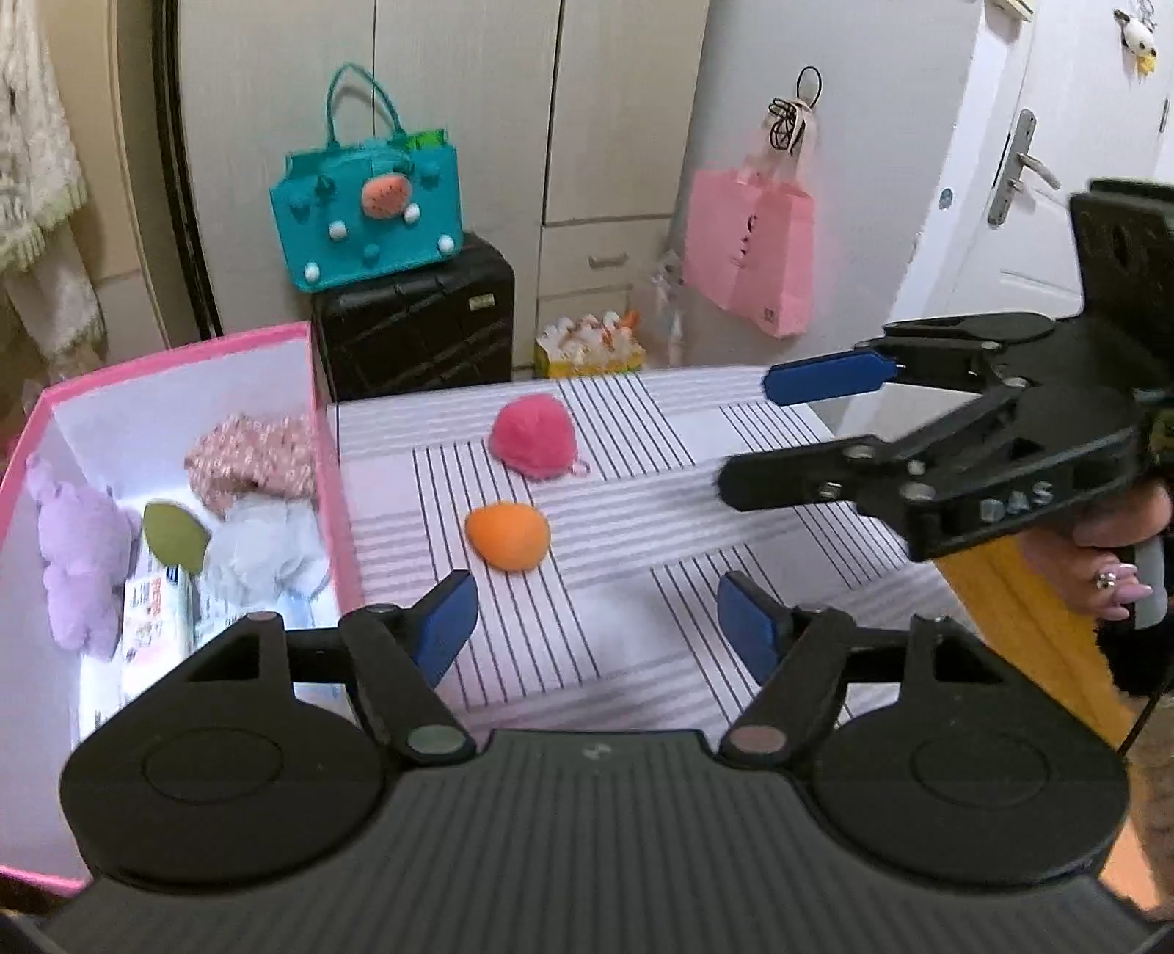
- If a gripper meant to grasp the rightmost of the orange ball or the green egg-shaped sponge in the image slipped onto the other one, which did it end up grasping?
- the green egg-shaped sponge
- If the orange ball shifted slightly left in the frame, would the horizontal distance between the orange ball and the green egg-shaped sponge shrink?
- yes
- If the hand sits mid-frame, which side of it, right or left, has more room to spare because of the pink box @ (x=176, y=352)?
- right
